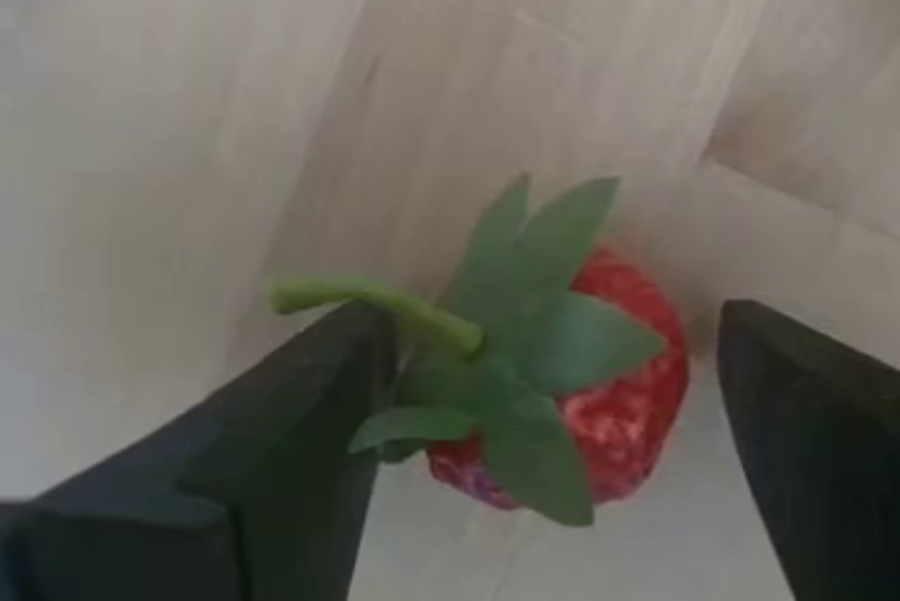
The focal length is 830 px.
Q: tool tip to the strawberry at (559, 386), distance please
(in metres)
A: 0.011 meters
